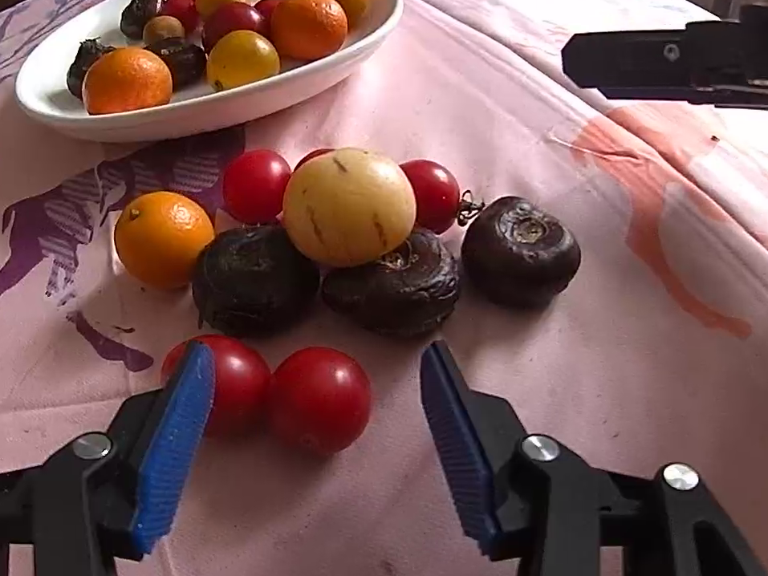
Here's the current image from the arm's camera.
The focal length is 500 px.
> If a marble started at the white plate seen at 197,107 and rolled straight toward the left edge of the photo, would it cross the photo's centre line?
no
> If you cropped rows off the bottom of the photo one at a time, which of the pale yellow round fruit seen at 348,201 or the red tomato seen at 317,397 would disappear first?
the red tomato
> Would the red tomato seen at 317,397 have a bigger row number than the pale yellow round fruit seen at 348,201 in an image array where row 0 is the top?
yes
